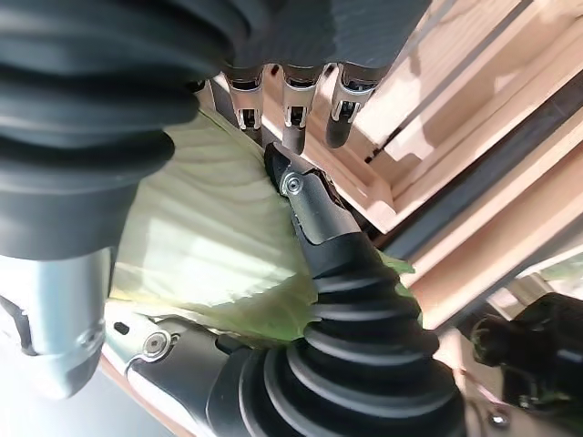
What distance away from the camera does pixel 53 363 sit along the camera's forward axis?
7.6 centimetres

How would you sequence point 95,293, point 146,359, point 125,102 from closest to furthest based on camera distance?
1. point 125,102
2. point 95,293
3. point 146,359

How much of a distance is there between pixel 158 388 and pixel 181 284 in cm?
3.5

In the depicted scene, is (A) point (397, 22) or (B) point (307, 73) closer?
(A) point (397, 22)

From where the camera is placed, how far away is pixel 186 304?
0.357ft

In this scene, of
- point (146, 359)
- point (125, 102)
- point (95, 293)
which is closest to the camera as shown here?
point (125, 102)

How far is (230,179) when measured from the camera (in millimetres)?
126

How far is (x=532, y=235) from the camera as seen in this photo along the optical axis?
0.350 metres

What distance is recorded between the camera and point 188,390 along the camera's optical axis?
0.096 m

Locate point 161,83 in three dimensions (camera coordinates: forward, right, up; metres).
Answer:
(0.055, -0.022, 0.028)

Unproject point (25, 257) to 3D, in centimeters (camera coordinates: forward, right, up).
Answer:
(6.4, -5.5, -0.6)

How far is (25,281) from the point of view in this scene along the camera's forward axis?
0.067m

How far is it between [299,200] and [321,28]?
5.4 cm

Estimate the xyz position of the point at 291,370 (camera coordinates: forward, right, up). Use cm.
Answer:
(8.7, 0.4, -4.1)

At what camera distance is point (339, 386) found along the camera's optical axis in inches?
3.10

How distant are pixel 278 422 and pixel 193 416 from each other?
30 mm

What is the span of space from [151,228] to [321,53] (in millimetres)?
82

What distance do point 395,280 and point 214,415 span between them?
7.2 centimetres

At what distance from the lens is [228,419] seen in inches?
3.41

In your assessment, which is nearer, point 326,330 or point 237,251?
point 326,330

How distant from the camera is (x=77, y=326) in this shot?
0.076 metres

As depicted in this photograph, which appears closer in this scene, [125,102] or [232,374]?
[125,102]

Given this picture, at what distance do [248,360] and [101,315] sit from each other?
0.149 feet
